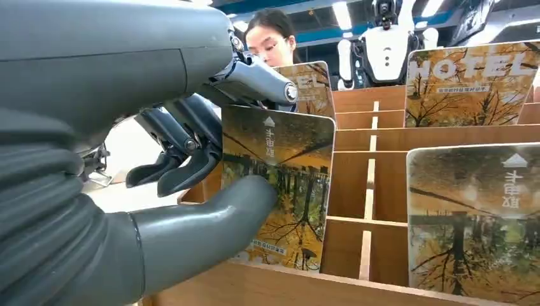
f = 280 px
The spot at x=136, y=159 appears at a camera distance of 0.55 m.
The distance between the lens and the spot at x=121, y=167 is 0.56 m.
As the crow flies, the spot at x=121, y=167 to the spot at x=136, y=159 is 0.04 m.
